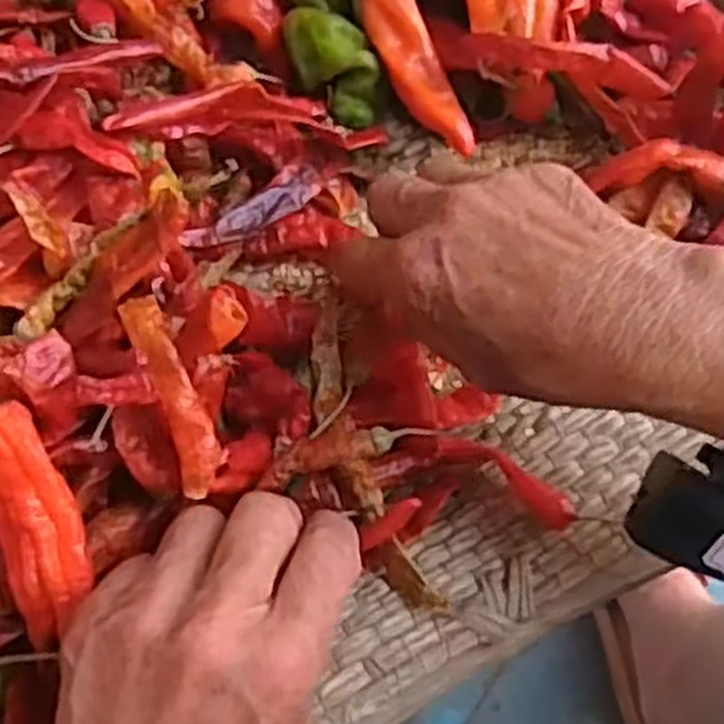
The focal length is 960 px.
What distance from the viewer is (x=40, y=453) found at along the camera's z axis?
0.984ft

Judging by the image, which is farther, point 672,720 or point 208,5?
point 672,720

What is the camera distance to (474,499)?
0.373 meters

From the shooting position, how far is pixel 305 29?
419mm

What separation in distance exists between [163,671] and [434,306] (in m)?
0.134

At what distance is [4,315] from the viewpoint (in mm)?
333

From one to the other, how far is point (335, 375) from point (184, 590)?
103mm

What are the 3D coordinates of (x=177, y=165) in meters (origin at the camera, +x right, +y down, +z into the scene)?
(-0.076, -0.081, 0.394)

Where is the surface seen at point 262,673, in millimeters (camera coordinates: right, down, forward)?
(-27, 85, 270)

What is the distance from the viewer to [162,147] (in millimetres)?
379

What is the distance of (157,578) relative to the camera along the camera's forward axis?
28.8 cm

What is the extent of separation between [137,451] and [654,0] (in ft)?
0.931

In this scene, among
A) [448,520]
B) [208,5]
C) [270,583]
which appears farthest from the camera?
[208,5]

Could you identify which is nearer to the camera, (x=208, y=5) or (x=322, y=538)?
(x=322, y=538)

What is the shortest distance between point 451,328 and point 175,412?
0.091m

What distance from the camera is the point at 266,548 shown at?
0.293m

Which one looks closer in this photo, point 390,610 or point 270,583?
point 270,583

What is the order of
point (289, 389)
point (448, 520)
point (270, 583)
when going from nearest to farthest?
point (270, 583), point (289, 389), point (448, 520)

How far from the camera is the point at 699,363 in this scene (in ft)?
0.889

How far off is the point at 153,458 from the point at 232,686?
8.7 cm

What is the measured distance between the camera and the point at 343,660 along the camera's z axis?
33.9cm

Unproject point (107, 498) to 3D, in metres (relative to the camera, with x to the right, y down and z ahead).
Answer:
(-0.090, 0.048, 0.344)

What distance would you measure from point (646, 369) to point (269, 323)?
15.7 cm
